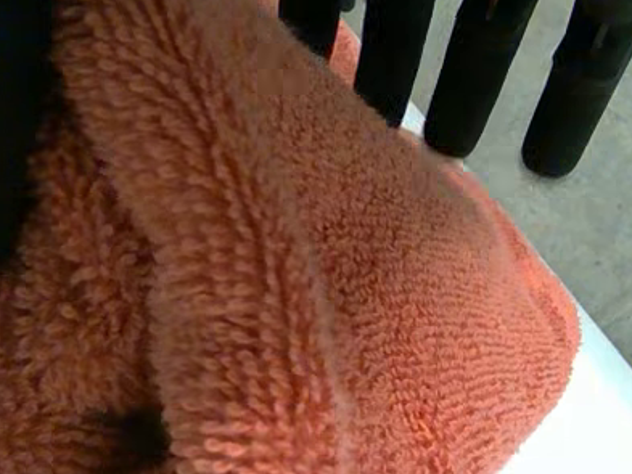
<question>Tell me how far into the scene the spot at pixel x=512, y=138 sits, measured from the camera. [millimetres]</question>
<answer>697 millimetres</answer>
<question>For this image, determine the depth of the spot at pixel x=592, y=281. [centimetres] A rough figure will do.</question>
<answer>62 centimetres</answer>
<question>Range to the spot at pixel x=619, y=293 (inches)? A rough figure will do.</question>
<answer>24 inches</answer>
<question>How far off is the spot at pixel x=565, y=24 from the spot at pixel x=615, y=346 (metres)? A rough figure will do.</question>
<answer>0.34 metres</answer>
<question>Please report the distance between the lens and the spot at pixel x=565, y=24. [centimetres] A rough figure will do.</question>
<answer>68 centimetres</answer>
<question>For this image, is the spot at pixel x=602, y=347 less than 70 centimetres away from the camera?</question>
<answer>yep</answer>
